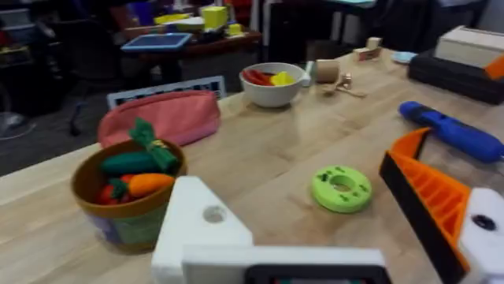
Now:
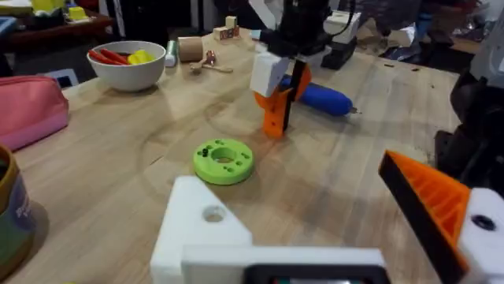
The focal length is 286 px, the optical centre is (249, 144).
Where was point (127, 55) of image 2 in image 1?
[270, 75]
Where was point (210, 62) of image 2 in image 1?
[344, 85]
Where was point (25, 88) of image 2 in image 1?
[195, 101]
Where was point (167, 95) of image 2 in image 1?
[298, 114]
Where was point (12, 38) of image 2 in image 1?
[187, 50]
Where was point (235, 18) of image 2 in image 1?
[378, 39]
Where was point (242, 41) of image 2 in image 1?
[382, 63]
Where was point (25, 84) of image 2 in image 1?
[196, 97]
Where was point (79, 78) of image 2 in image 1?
[226, 84]
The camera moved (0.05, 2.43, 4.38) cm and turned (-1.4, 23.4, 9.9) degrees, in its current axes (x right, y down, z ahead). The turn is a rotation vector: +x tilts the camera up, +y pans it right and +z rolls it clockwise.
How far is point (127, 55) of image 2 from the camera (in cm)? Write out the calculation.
Same point in image 1: (270, 75)
Lens distortion: small
With the camera's turn undone = (270, 75) rotated by (1.4, -23.4, -9.9) degrees = (136, 71)
Disparity in y = 71 - 55 = 16 px
Pixels from centre = 71 - 144 = -73 px
Depth = (focal length * move down - pixels from centre * move ahead) / disparity = (286 * 2.43 - (-73) * 4.38) / 16 = (694.98 - (-319.74)) / 16 = 1014.72 / 16 = 63.4 cm
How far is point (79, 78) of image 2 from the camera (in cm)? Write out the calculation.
Same point in image 1: (226, 84)
Lens distortion: small
With the camera's turn undone = (226, 84) rotated by (1.4, -23.4, -9.9) degrees = (84, 85)
Disparity in y = 85 - 78 = 7 px, too small to triangulate
Depth ≈ 256.2 cm
